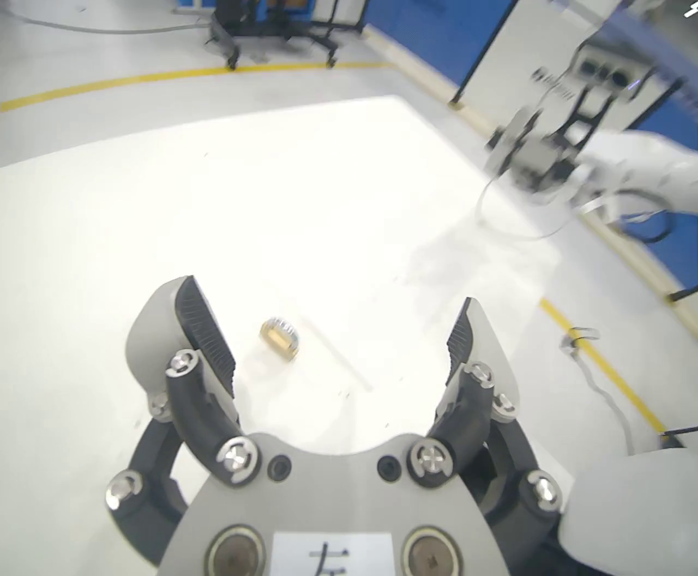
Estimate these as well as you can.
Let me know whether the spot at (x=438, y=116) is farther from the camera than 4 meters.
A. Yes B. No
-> B. No
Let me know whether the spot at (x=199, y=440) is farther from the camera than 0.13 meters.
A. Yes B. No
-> B. No
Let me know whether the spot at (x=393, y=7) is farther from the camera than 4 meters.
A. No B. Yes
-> A. No
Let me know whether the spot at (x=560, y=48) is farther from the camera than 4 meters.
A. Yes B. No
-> B. No
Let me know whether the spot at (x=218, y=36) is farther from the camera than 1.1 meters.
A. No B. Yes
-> B. Yes
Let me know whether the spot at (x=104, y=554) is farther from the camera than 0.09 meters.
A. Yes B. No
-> A. Yes
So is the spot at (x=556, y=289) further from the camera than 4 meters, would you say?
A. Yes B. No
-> B. No
